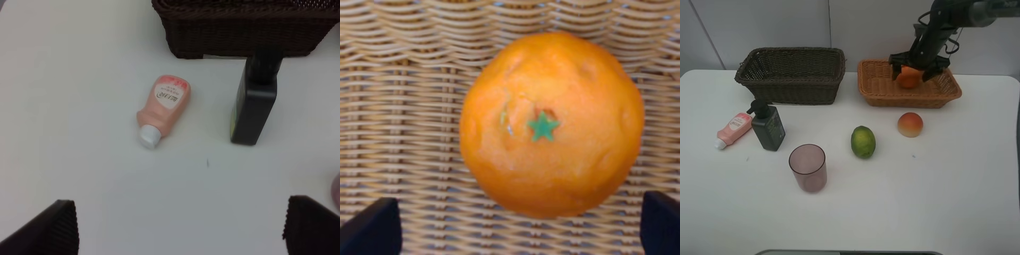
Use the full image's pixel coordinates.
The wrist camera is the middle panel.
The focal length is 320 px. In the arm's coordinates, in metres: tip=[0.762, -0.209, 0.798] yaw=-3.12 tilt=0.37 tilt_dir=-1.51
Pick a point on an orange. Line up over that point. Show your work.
Orange: pixel (552, 124)
Spot straight below the gripper: (522, 210)
Gap right in the picture ~ 0.010 m
Gap up in the picture ~ 0.033 m
Picture right, in the arm's axes = (cos(yaw), sin(yaw)) = (cos(-3.12), sin(-3.12)) = (-1.000, -0.022)
Picture up, in the arm's axes = (-sin(yaw), cos(yaw)) = (0.022, -1.000)
Move = gap right * picture right + gap up * picture up = 0.010 * (-1.000, -0.022) + 0.033 * (0.022, -1.000) = (-0.009, -0.033) m
Target = tip + move = (0.762, -0.209) + (-0.009, -0.033) = (0.753, -0.242) m
Length of the move = sqrt((-0.009)**2 + (-0.033)**2) = 0.034 m
Lined up before the move (within 0.02 m)? 0.034 >= 0.02, so no
